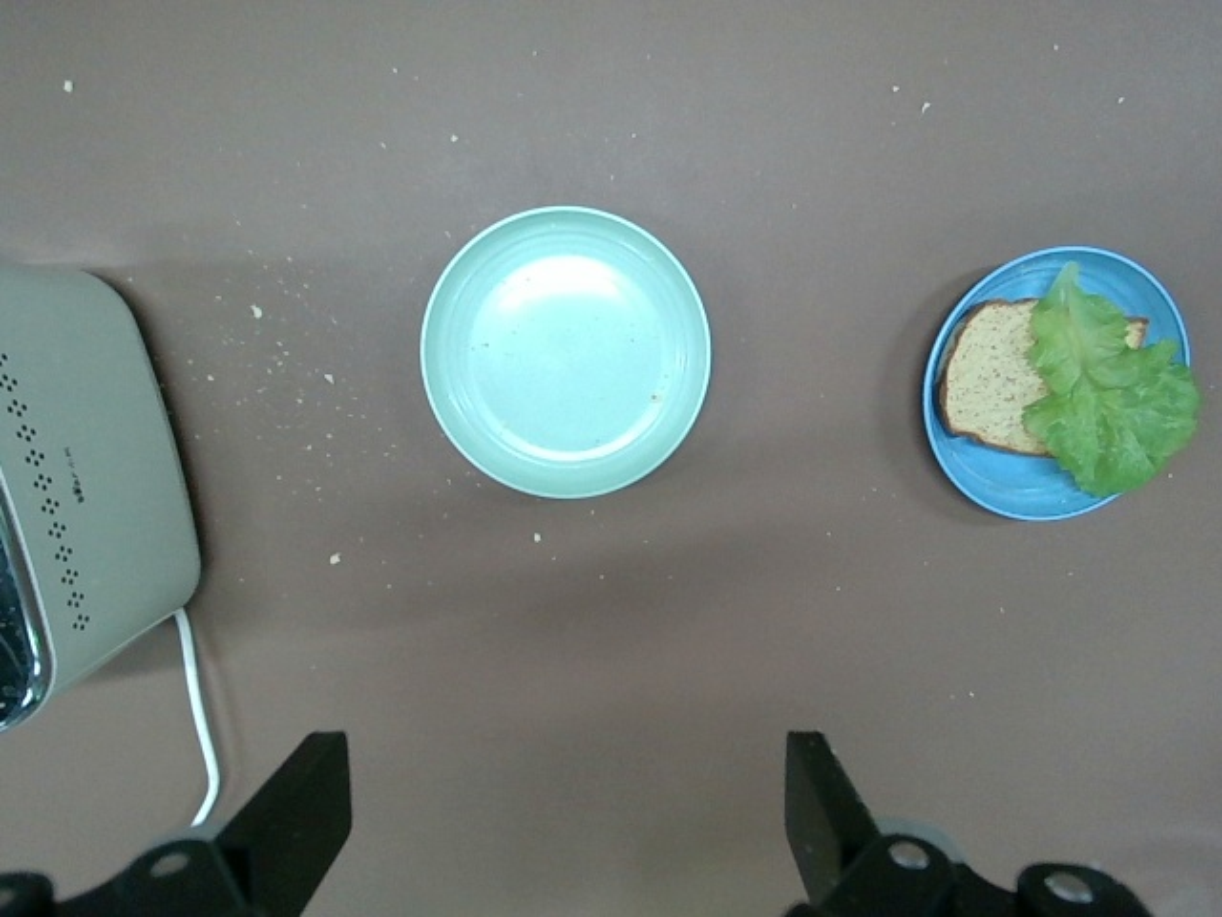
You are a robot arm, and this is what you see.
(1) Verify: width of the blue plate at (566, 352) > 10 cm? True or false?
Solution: True.
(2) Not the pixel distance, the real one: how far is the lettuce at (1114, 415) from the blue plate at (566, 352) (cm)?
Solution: 40
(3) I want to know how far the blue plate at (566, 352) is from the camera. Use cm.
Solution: 52
